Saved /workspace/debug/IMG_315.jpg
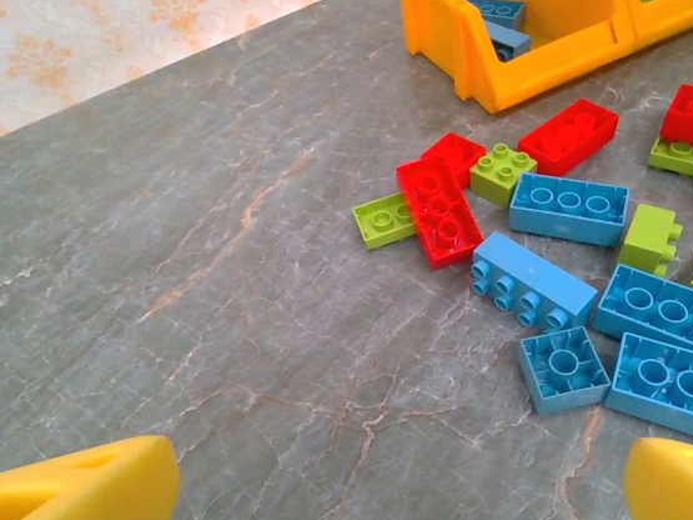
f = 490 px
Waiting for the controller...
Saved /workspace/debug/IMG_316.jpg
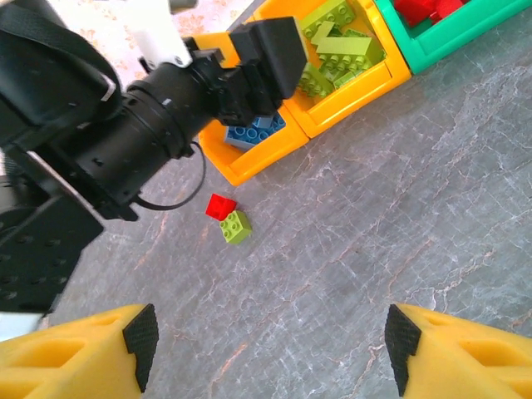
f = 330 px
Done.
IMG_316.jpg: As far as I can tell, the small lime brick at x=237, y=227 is 411 millimetres from the camera.
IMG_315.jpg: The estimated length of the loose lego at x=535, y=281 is 67 millimetres.
